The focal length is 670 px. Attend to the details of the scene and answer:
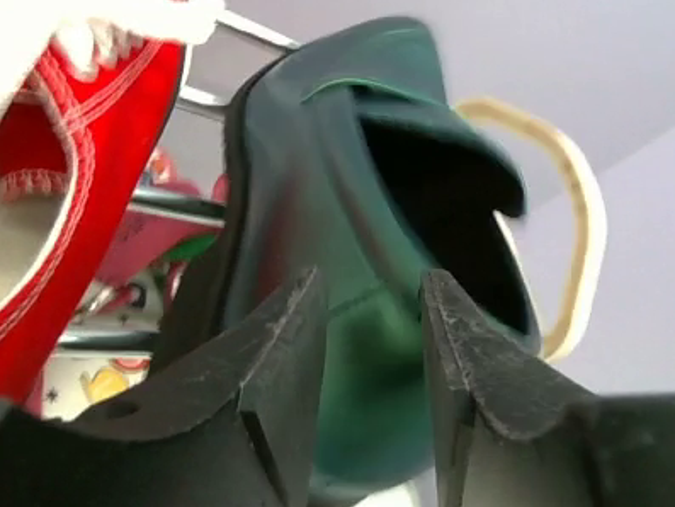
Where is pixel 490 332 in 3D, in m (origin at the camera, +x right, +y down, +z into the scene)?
(0.024, 0.012, 0.104)

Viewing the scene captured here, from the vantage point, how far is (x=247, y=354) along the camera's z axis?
9.7 centimetres

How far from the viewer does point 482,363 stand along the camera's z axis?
0.090 metres

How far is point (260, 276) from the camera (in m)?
0.164

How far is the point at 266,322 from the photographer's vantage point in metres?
0.111

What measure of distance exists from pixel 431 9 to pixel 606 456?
475mm

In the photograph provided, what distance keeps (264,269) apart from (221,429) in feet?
0.318

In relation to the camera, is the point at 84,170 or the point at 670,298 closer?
the point at 84,170

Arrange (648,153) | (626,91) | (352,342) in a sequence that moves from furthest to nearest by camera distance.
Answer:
(648,153) > (626,91) > (352,342)

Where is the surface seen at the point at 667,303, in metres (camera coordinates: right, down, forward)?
(0.321, 0.049, 0.624)

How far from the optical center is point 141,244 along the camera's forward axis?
335 mm

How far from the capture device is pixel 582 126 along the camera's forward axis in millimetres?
626

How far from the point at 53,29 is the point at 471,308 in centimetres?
11.4

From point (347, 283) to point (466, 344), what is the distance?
0.063m

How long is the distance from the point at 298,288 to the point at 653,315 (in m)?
0.595

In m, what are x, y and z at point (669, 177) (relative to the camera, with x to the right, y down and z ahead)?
(0.335, -0.076, 0.639)

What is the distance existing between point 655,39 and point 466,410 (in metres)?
0.555

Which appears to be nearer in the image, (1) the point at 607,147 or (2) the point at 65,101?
(2) the point at 65,101

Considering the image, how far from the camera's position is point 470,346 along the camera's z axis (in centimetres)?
9.7

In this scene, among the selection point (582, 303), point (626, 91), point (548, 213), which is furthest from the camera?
point (548, 213)

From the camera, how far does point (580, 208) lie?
0.367m

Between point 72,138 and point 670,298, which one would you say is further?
point 670,298

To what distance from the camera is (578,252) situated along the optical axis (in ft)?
1.194
